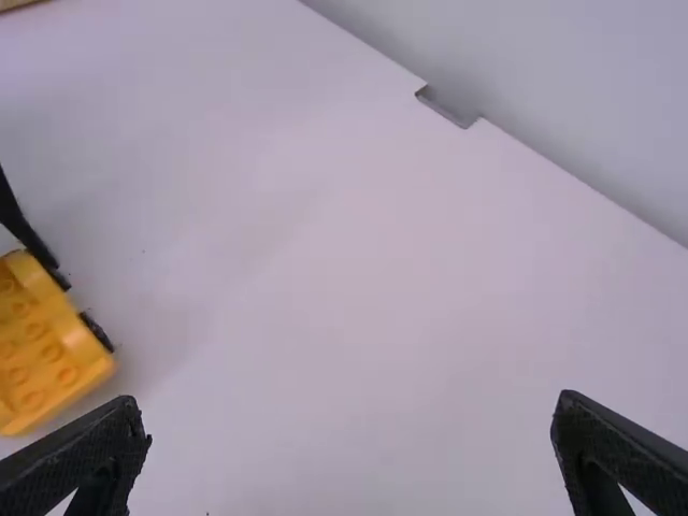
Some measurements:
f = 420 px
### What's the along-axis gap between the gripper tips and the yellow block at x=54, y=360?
11 centimeters forward.

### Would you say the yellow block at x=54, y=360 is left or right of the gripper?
Should be left.

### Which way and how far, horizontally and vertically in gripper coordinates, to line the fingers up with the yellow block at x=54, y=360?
Move 16 centimeters left and 7 centimeters down.

